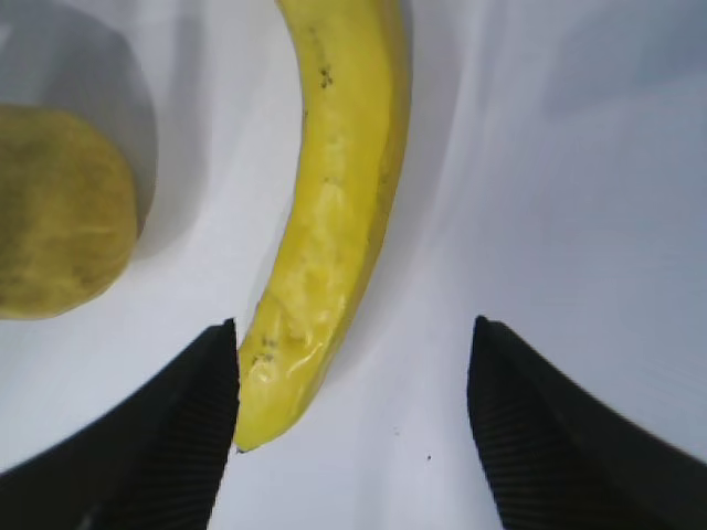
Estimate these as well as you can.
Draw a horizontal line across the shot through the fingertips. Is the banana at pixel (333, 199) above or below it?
above
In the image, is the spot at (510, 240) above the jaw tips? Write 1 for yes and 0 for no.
1
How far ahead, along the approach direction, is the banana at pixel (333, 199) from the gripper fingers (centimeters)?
6.2
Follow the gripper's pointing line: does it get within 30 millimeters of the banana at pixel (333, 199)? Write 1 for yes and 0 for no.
1
